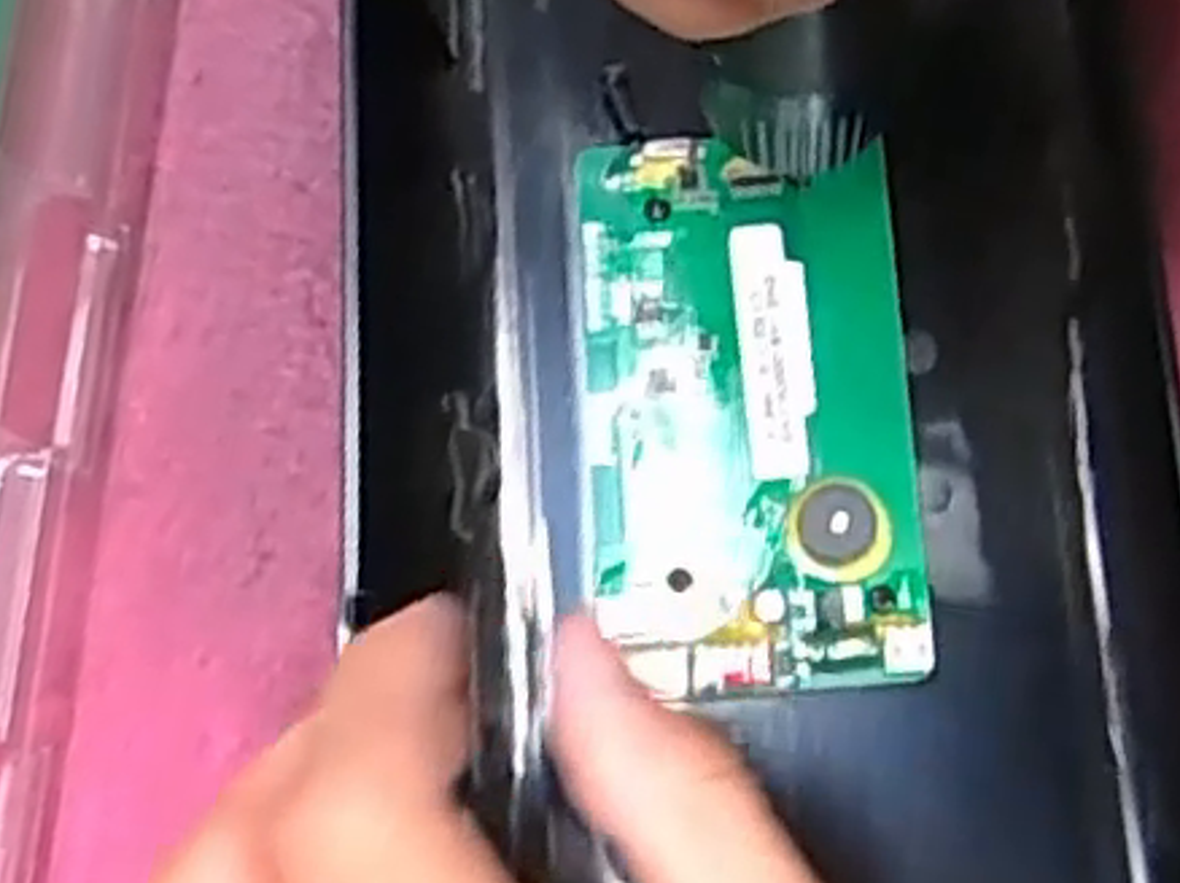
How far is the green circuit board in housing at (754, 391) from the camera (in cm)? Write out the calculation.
Edges: (704, 140), (762, 700)
Actual span ≈ 10.4 cm
Span in pixels = √((762 − 704)² + (700 − 140)²) = 563 px
Focal length ≈ 1560 px
Distance from the camera = focal length × actual span / span in pixels = 1560 × 10.4 / 563 = 28.8 cm
